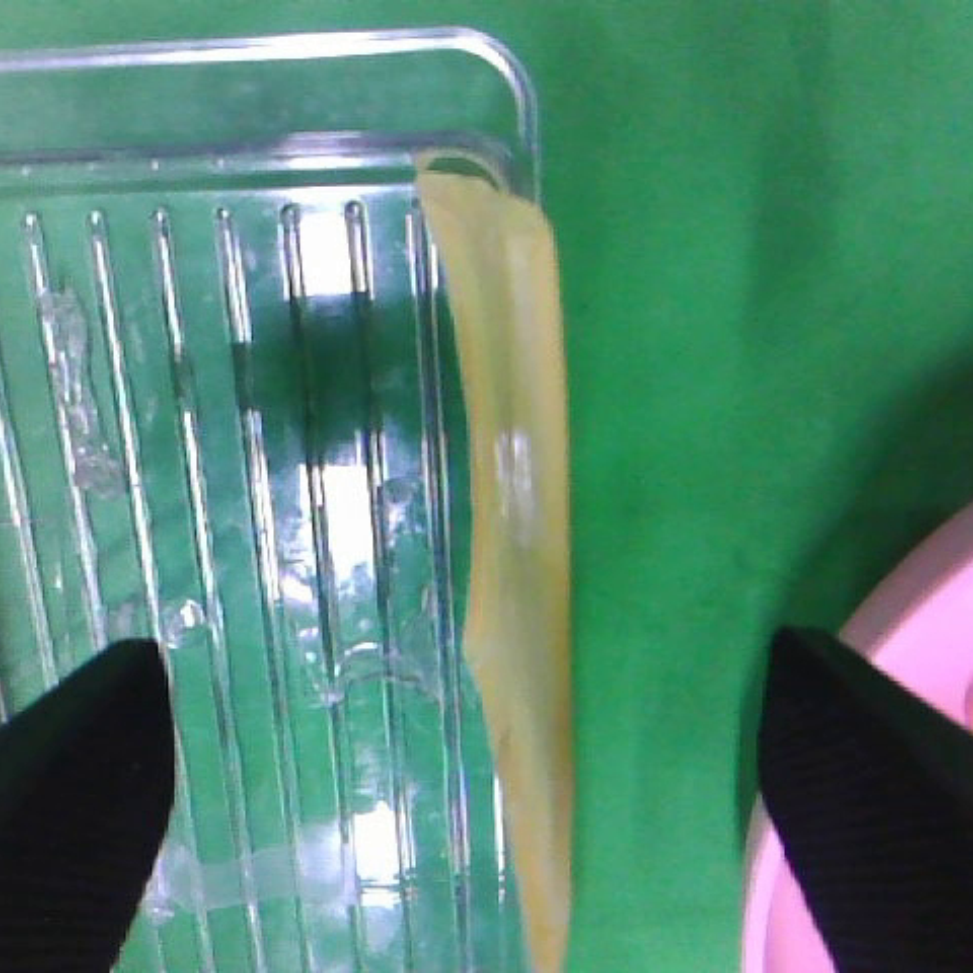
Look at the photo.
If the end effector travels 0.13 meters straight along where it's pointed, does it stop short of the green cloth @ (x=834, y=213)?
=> no
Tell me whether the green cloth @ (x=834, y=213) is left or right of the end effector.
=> Right, no doubt.
